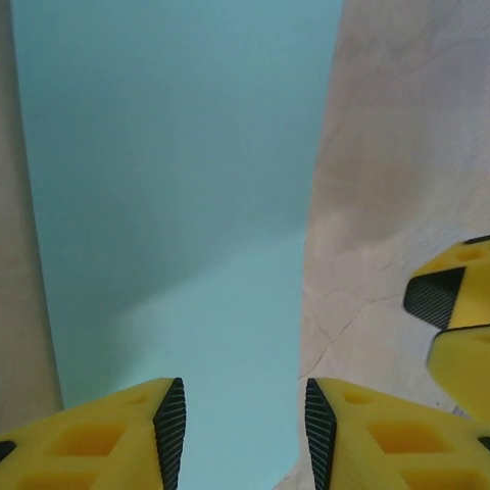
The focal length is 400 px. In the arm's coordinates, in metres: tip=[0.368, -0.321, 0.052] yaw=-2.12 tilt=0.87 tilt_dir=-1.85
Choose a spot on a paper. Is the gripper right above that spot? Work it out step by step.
Paper: pixel (176, 204)
Where the gripper would land: (165, 356)
Error right in the image ≈ 0.005 m
Error up in the image ≈ 0.042 m
Image right, in the arm's axes = (cos(yaw), sin(yaw)) = (cos(-2.12), sin(-2.12)) = (-0.522, -0.853)
Image up, in the arm's axes = (-sin(yaw), cos(yaw)) = (0.853, -0.522)
Move = error right × image right + error up × image up = 0.005 × (-0.522, -0.853) + 0.042 × (0.853, -0.522) = (0.033, -0.026) m
New position = tip + move = (0.368, -0.321) + (0.033, -0.026) = (0.401, -0.347) m
Distance to move = √(0.033² + (-0.026)²) = 0.042 m
Lined up (within 0.02 m)? 0.042 ≥ 0.02, so no
